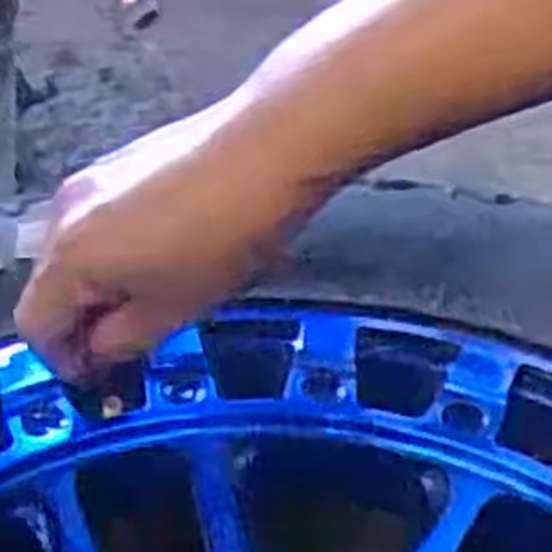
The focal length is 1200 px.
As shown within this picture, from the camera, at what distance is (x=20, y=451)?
1.560 ft

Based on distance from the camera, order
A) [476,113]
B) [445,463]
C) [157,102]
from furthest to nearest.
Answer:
[157,102] → [445,463] → [476,113]

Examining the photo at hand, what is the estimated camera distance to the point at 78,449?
18.99 inches

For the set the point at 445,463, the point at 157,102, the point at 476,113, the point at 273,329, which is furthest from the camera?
the point at 157,102

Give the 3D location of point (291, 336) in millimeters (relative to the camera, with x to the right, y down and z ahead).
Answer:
(7, 27, 534)

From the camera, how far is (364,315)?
1.778 ft

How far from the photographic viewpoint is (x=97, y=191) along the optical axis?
0.44 metres

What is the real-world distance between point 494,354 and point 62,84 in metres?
0.82

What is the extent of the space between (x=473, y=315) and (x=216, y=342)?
0.12 meters

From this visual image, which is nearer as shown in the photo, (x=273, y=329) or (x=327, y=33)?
(x=327, y=33)

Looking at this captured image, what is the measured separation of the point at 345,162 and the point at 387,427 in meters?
0.13

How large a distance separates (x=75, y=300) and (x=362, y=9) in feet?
0.48

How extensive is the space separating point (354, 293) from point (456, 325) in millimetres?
48

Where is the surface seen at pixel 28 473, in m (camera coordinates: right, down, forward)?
(-0.098, 0.078, 0.469)

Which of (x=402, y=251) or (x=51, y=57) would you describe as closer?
(x=402, y=251)

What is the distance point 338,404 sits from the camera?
0.50 metres

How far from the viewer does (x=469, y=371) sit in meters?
0.52

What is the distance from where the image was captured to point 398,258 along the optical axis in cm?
57.1

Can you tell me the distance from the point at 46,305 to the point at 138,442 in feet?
0.25

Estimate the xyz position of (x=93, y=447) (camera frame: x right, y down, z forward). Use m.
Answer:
(-0.074, 0.070, 0.486)

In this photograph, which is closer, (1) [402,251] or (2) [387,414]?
(2) [387,414]

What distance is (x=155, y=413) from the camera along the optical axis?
499 millimetres

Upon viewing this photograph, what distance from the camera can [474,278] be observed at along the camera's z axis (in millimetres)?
559
